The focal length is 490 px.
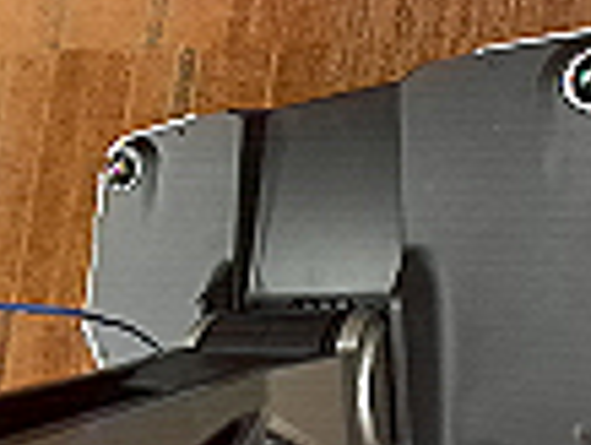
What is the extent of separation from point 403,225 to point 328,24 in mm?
511

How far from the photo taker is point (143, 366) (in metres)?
0.301

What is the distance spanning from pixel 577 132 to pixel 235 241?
0.344m

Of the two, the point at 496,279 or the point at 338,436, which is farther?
the point at 496,279

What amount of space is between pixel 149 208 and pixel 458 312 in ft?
1.265

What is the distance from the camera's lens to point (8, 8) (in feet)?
4.327

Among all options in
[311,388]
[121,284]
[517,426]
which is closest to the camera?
[311,388]

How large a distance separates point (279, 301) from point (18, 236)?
92.0 centimetres

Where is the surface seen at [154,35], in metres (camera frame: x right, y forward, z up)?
(-0.284, 1.035, 0.383)

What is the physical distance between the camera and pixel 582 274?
358mm

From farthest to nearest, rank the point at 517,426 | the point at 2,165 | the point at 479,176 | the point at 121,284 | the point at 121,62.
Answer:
1. the point at 2,165
2. the point at 121,62
3. the point at 121,284
4. the point at 479,176
5. the point at 517,426

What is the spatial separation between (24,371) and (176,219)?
772 mm

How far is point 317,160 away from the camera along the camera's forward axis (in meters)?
0.545

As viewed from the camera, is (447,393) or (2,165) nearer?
(447,393)

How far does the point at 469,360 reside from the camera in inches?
15.04

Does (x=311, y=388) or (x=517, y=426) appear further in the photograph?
(x=517, y=426)

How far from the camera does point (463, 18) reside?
706 mm

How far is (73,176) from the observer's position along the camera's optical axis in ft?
3.689

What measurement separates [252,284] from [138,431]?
32.8 cm

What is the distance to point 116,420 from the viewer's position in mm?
218

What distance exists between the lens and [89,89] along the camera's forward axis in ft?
3.695

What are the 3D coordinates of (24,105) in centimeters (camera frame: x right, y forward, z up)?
(-64.5, 124.8, 28.1)

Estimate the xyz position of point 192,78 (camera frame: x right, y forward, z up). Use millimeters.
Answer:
(-195, 968, 277)
